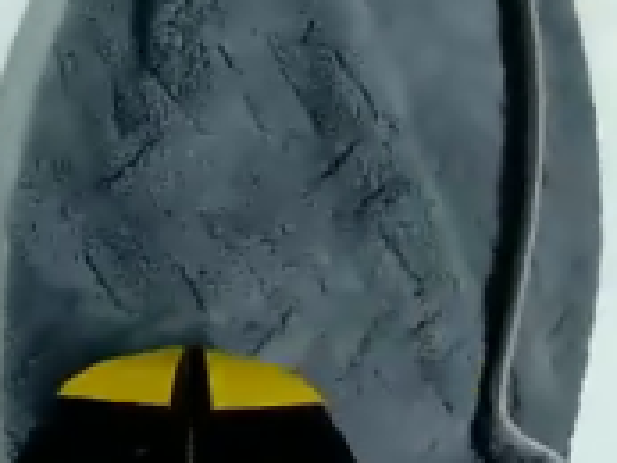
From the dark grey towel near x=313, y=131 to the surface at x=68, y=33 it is 7.1 centimetres.
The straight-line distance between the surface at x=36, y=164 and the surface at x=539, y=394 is 22.3 centimetres.
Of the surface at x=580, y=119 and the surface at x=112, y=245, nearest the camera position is the surface at x=112, y=245.
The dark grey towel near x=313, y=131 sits 13.8 centimetres from the camera.
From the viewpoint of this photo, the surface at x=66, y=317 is 10.5 centimetres away.
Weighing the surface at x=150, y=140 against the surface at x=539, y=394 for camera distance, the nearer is the surface at x=150, y=140.
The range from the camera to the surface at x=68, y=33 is 10.1 centimetres.
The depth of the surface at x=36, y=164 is 9.9 centimetres.
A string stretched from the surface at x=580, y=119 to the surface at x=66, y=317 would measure 24.7 centimetres.
